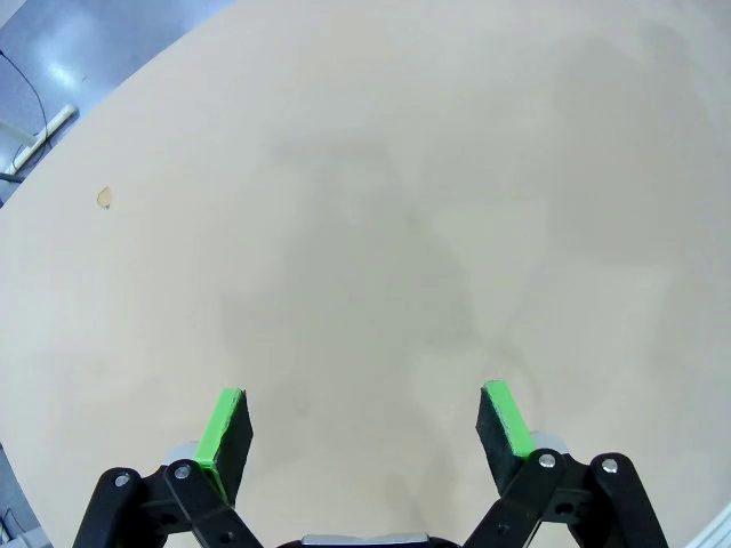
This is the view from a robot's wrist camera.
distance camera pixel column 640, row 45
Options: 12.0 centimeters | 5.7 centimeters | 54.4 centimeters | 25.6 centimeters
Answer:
25.6 centimeters
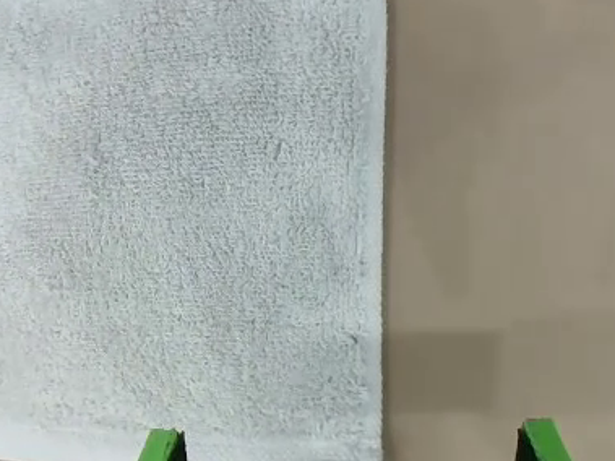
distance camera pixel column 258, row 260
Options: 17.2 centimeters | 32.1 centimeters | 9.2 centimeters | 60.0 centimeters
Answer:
17.2 centimeters
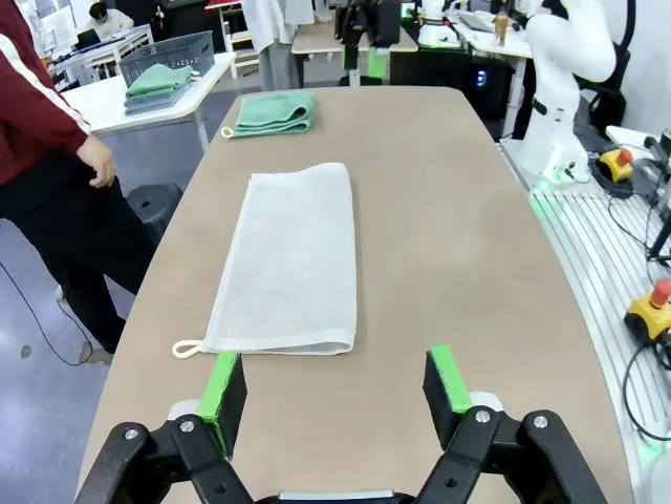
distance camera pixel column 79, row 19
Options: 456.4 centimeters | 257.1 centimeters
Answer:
257.1 centimeters
